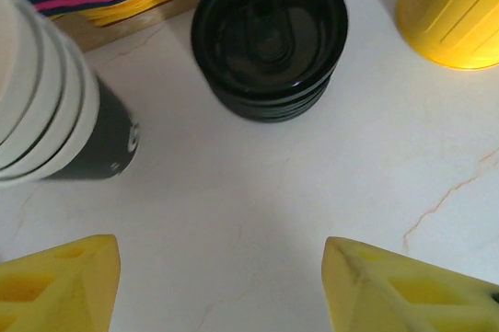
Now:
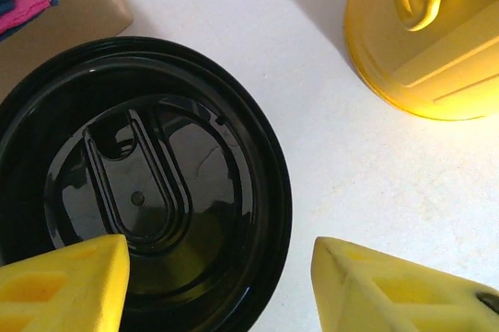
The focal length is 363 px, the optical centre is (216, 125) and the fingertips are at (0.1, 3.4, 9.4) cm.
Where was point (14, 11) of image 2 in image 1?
out of view
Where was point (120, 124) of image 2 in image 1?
[267, 4]
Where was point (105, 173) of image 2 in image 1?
[254, 27]
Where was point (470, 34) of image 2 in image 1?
out of view
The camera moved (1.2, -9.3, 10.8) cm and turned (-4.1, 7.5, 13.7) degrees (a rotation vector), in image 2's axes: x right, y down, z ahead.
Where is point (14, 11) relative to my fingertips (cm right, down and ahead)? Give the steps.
In image 1: out of view, so can't triangulate
Depth ~ 11.5 cm
Right of the camera = (x - centre x) * depth / focal length = (14 - 216) * 11.5 / 363 = -6.4 cm
Down from the camera = (y - centre y) * depth / focal length = (11 - 125) * 11.5 / 363 = -3.6 cm
From the fingertips = (right, down, depth) - fingertips = (-6.4, -3.6, 11.5) - (0.1, 3.4, 9.4) = (-6.5, -7.0, 2.1) cm
If I closed now, would that point be between the fingertips? no
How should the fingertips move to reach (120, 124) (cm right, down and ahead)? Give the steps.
In image 1: (267, 4)
Lens distortion: small
Corrected for the turn = (267, 4) rotated by (4.1, -7.5, -13.7) degrees = (186, -28)
Shift in y = -28 - 124 = -152 px
Pixels from centre = -28 - 125 = -153 px
Depth = (focal length * move down - pixels from centre * move ahead) / shift = (363 * (-9.3) - (-153) * 10.8) / (-152) = (-3375.9 - (-1652.4)) / (-152) = -1723.5 / (-152) = 11.3 cm
Right of the camera = (x - centre x) * depth / focal length = (120 - 216) * 11.3 / 363 = -3.0 cm
Down from the camera = (y - centre y) * depth / focal length = (124 - 125) * 11.3 / 363 = 0.0 cm
From the fingertips = (right, down, depth) - fingertips = (-3.0, 0.0, 11.3) - (0.1, 3.4, 9.4) = (-3.1, -3.4, 1.9) cm
If I closed now, would that point be between the fingertips? no
